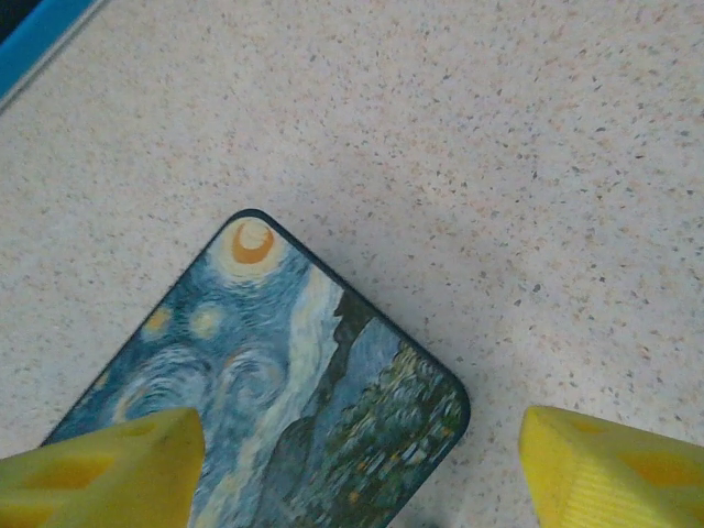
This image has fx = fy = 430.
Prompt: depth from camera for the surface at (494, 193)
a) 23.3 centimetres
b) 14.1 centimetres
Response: a

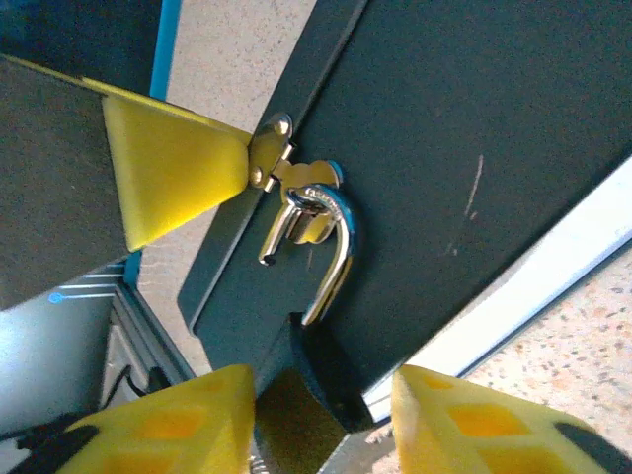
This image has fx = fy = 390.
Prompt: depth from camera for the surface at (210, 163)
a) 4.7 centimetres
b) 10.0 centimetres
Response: b

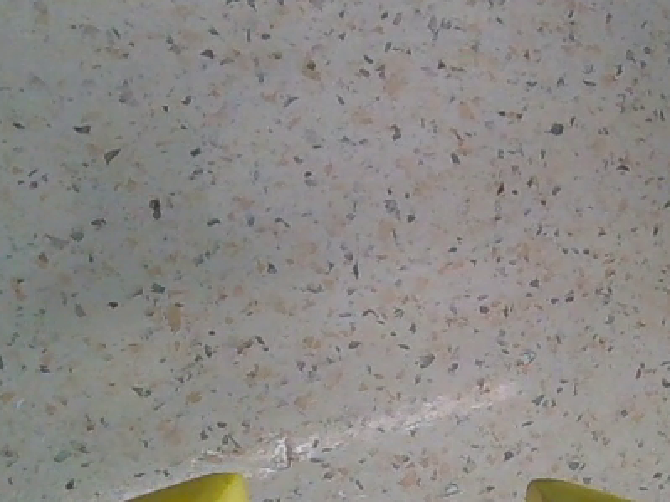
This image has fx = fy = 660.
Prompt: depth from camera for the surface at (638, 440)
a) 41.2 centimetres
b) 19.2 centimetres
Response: b

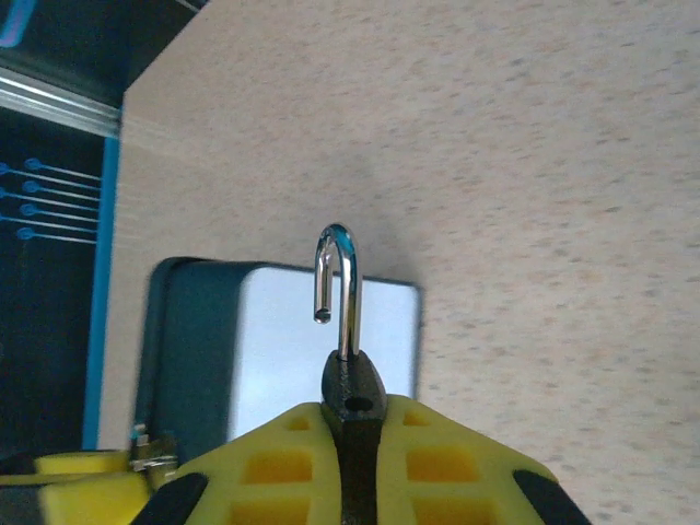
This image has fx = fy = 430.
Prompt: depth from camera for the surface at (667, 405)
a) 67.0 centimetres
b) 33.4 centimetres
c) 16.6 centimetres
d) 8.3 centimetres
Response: c

